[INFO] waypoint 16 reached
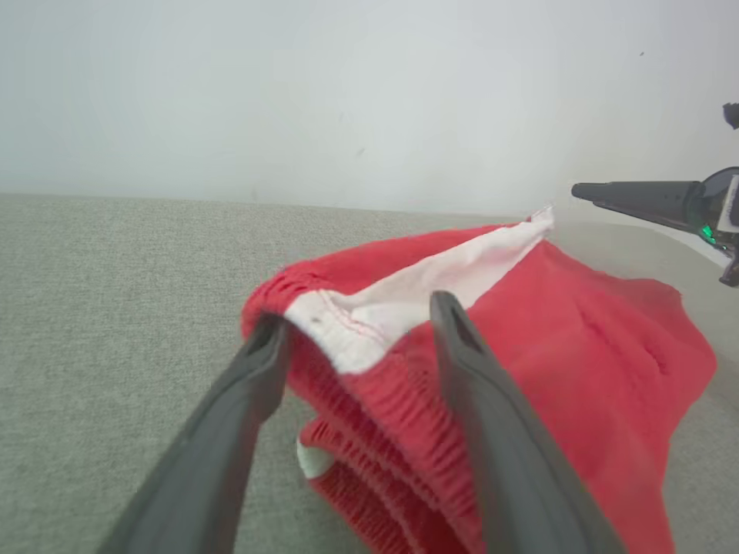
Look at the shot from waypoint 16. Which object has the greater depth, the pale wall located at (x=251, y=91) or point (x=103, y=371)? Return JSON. {"result": "pale wall located at (x=251, y=91)"}
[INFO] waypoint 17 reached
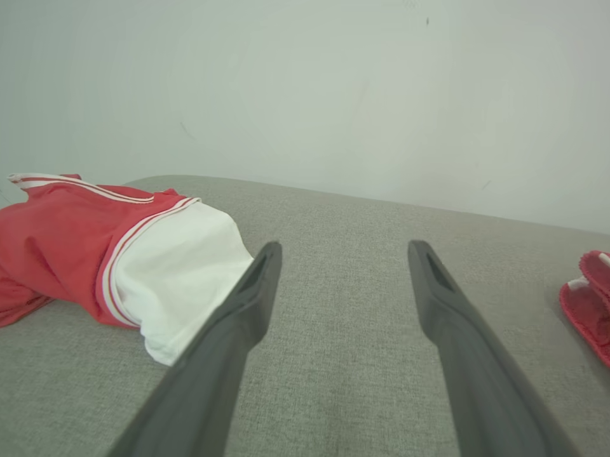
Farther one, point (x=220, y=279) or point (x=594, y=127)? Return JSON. {"result": "point (x=594, y=127)"}
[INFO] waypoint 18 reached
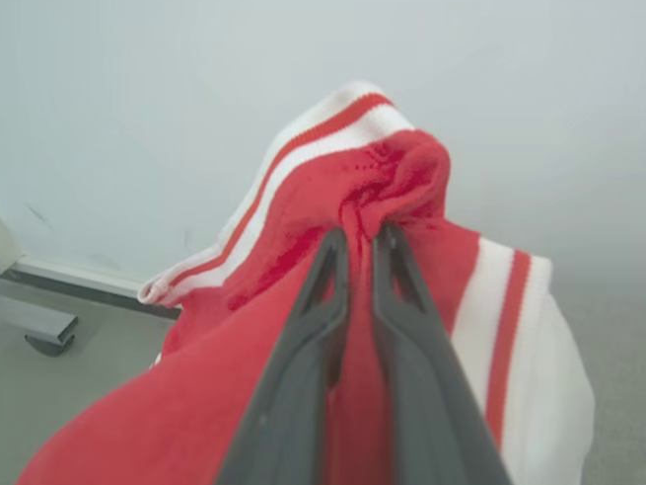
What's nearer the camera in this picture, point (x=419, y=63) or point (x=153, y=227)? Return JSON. {"result": "point (x=419, y=63)"}
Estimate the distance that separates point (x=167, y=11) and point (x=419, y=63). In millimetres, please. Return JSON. {"result_mm": 228}
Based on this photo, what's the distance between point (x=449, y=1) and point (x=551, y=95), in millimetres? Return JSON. {"result_mm": 106}
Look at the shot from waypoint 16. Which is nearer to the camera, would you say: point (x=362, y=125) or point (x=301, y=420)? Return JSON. {"result": "point (x=301, y=420)"}
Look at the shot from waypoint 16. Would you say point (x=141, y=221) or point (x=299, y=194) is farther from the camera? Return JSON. {"result": "point (x=299, y=194)"}
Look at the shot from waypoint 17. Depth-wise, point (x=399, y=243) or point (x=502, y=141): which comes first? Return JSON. {"result": "point (x=399, y=243)"}
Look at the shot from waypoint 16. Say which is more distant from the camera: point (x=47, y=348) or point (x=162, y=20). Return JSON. {"result": "point (x=162, y=20)"}
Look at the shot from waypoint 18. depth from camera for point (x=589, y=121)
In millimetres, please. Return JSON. {"result_mm": 353}
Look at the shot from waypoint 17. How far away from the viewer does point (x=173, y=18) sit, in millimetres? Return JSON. {"result_mm": 530}
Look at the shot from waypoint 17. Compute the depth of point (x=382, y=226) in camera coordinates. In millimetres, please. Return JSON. {"result_mm": 354}
